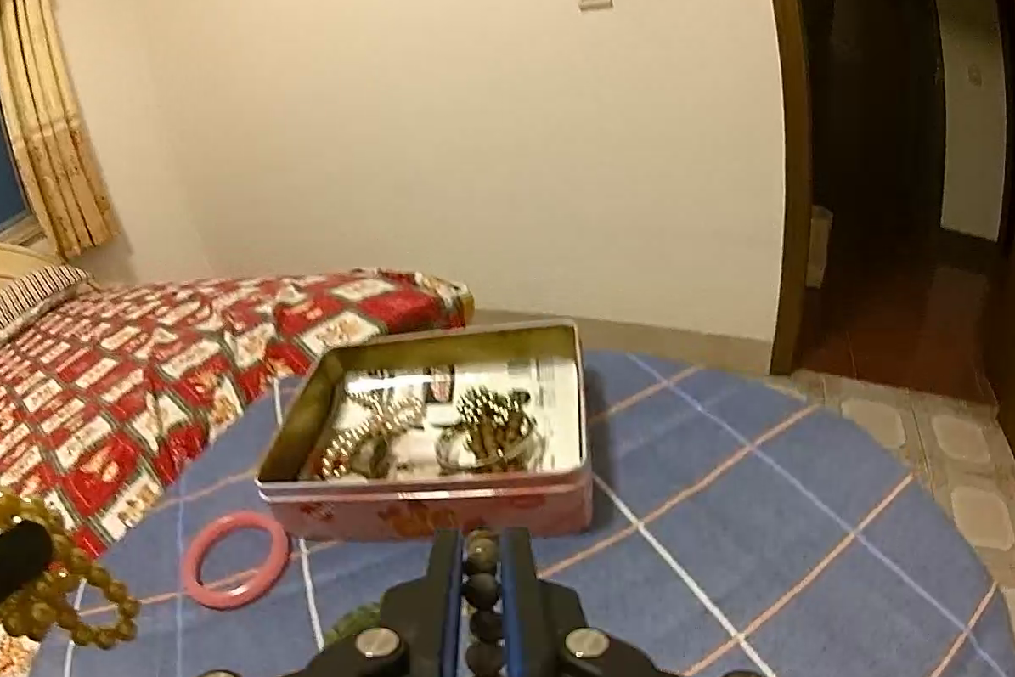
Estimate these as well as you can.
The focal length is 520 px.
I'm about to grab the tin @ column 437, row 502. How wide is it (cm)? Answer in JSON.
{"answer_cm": 20.8}

